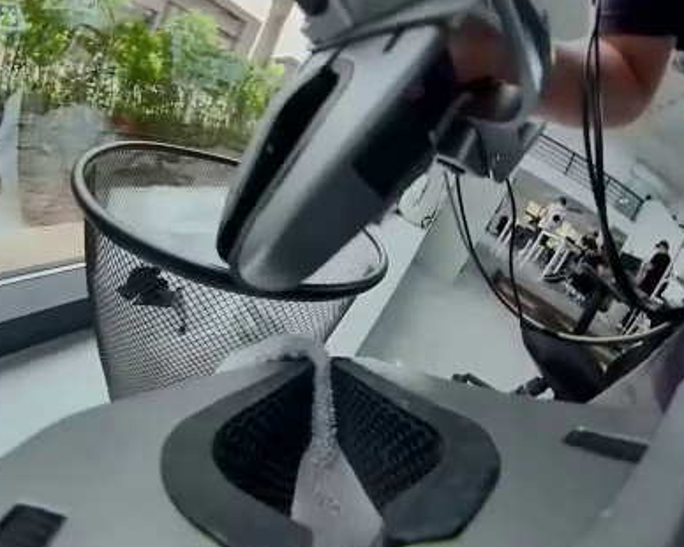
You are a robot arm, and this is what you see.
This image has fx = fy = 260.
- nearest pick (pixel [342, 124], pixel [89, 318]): Pixel [342, 124].
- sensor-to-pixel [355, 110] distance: 6.7cm.
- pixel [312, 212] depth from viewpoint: 7.5cm.
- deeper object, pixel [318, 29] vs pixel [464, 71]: Pixel [318, 29].
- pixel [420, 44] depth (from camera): 5.7cm.
